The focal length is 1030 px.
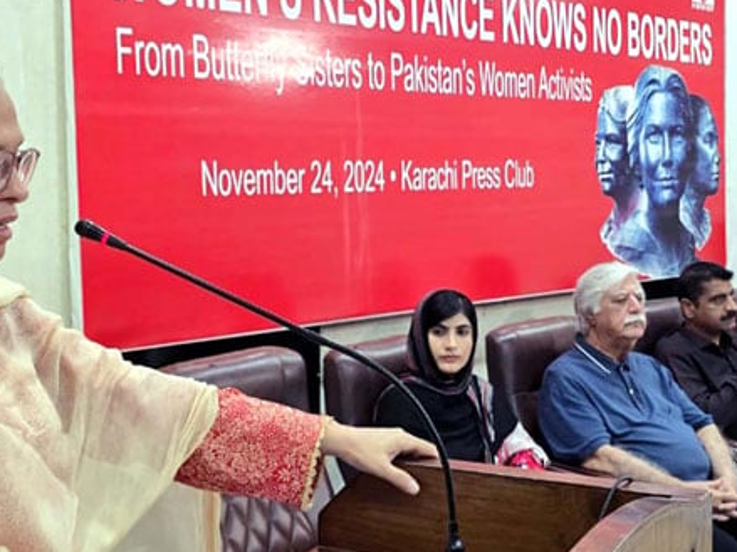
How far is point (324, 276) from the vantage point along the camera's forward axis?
3.03 metres

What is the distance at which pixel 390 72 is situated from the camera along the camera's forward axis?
3.20 meters

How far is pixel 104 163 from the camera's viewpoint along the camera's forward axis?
2490mm

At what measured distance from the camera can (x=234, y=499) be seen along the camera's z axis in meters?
2.22

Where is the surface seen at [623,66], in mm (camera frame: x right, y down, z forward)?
(1000, -823, 4080)

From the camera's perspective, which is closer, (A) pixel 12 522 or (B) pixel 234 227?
(A) pixel 12 522

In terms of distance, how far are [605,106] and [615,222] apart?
0.45 meters

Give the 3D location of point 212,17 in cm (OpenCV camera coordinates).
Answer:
(-41, -68, 270)

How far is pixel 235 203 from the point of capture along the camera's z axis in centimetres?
279

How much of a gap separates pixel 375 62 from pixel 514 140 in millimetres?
709

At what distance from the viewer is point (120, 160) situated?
8.27 ft

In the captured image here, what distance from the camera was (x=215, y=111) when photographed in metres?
2.73

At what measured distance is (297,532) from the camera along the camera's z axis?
230 cm

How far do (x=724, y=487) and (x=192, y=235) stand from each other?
1668 millimetres

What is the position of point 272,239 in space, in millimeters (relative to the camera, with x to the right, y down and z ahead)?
(-268, -104, 2888)

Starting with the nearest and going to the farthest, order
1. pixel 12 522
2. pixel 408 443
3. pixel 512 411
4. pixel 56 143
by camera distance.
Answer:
pixel 12 522
pixel 408 443
pixel 56 143
pixel 512 411

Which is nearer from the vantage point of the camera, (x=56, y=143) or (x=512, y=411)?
(x=56, y=143)

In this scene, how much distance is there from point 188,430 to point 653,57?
3370 mm

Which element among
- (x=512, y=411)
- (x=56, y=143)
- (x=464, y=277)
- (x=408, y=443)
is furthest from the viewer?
(x=464, y=277)

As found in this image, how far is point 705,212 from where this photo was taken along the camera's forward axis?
179 inches

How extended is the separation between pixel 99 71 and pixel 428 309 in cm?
103

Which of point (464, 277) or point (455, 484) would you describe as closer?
point (455, 484)

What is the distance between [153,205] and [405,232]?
37.6 inches
